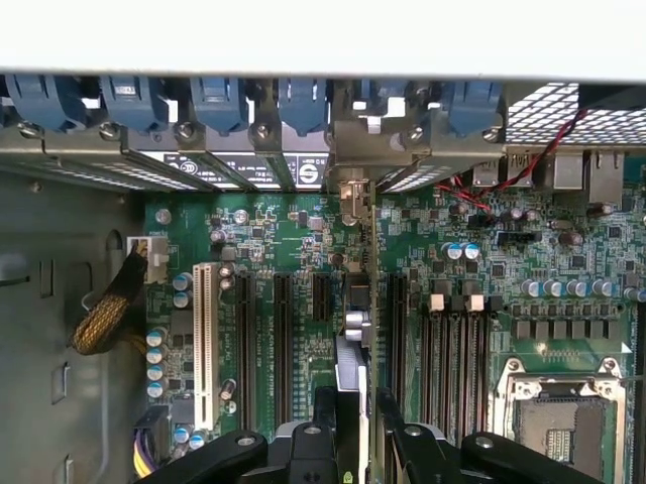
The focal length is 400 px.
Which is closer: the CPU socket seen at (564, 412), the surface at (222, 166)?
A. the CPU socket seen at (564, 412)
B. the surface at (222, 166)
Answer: B. the surface at (222, 166)
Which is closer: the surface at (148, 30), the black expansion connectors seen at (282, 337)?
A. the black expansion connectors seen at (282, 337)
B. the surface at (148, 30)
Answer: B. the surface at (148, 30)
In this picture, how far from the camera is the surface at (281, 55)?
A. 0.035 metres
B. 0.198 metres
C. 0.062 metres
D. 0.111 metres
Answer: C. 0.062 metres
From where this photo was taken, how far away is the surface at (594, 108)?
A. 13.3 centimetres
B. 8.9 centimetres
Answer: B. 8.9 centimetres
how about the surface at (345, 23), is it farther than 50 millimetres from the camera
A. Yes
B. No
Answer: A. Yes
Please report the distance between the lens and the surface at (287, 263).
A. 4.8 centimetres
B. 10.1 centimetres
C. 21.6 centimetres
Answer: C. 21.6 centimetres
